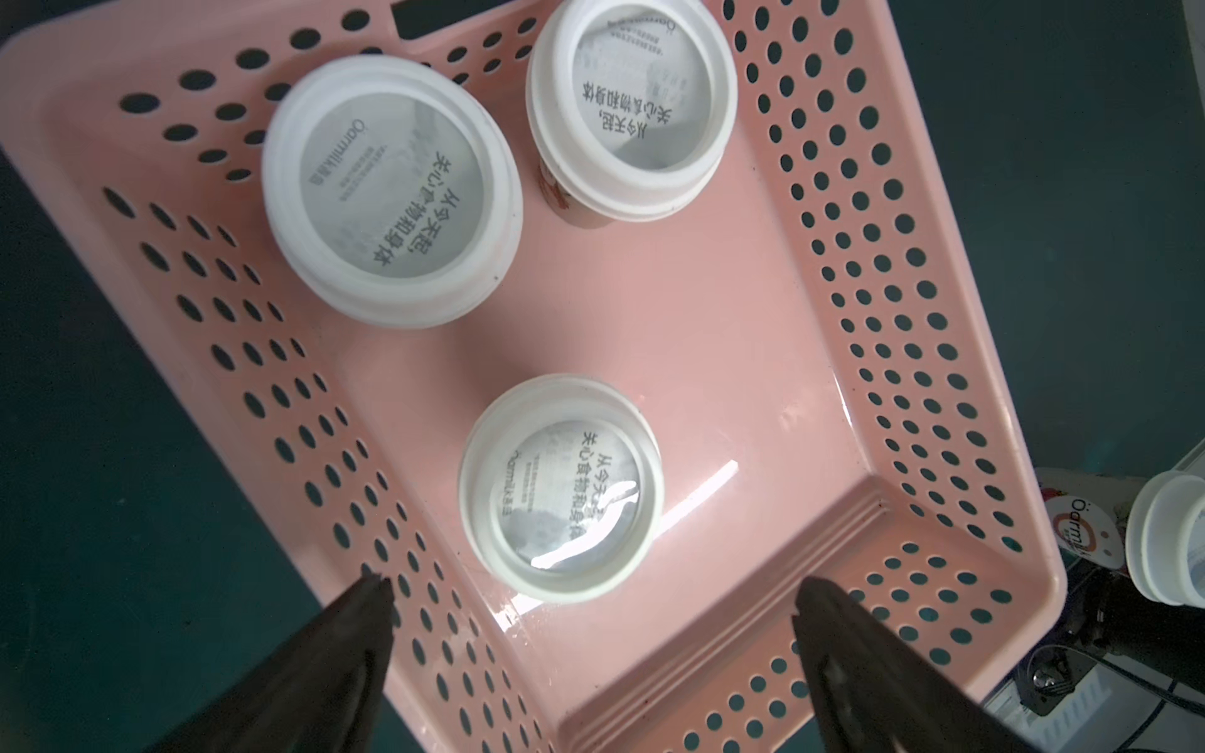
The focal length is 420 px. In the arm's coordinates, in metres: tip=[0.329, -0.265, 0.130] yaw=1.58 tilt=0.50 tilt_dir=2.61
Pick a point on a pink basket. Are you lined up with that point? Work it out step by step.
Pink basket: at (797, 349)
Going straight down, the gripper lands at: (558, 520)
Offset right in the picture ≈ 0.151 m
Offset up in the picture ≈ 0.053 m
Picture right, in the arm's axes = (cos(yaw), sin(yaw)) = (cos(1.58), sin(1.58)) = (-0.009, 1.000)
Picture up, in the arm's axes = (-sin(yaw), cos(yaw)) = (-1.000, -0.009)
Move = offset right × picture right + offset up × picture up = 0.151 × (-0.009, 1.000) + 0.053 × (-1.000, -0.009) = (-0.054, 0.151) m
New position = tip + move = (0.329, -0.265) + (-0.054, 0.151) = (0.275, -0.114) m
Distance to move = √((-0.054)² + 0.151²) = 0.160 m
Lined up (within 0.02 m)? 0.160 ≥ 0.02, so no
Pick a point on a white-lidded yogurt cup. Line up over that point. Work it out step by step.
White-lidded yogurt cup: at (391, 174)
Going straight down, the gripper lands at: (558, 520)
Offset right in the picture ≈ -0.048 m
Offset up in the picture ≈ 0.099 m
Picture right, in the arm's axes = (cos(yaw), sin(yaw)) = (cos(1.58), sin(1.58)) = (-0.009, 1.000)
Picture up, in the arm's axes = (-sin(yaw), cos(yaw)) = (-1.000, -0.009)
Move = offset right × picture right + offset up × picture up = -0.048 × (-0.009, 1.000) + 0.099 × (-1.000, -0.009) = (-0.099, -0.049) m
New position = tip + move = (0.329, -0.265) + (-0.099, -0.049) = (0.230, -0.314) m
Distance to move = √((-0.099)² + (-0.049)²) = 0.110 m
Lined up before moving (within 0.02 m)? 0.110 ≥ 0.02, so no
